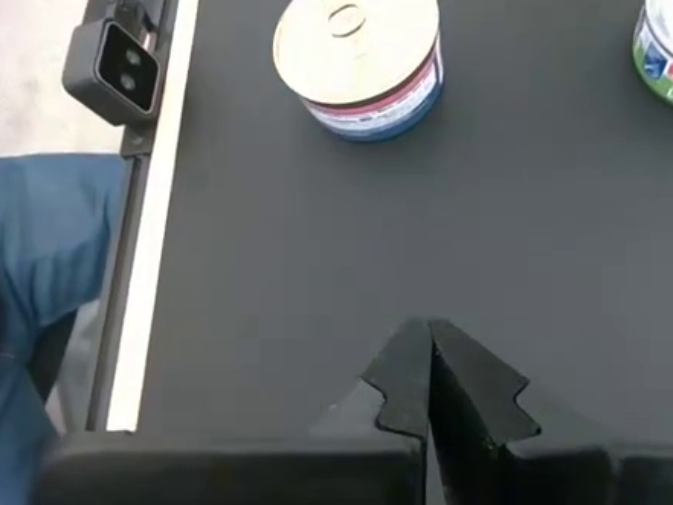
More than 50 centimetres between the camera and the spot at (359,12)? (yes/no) No
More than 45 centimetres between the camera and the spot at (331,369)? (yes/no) No
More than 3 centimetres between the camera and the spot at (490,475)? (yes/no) Yes
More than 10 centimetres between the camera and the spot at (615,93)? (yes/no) Yes
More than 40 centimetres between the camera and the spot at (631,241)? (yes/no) No
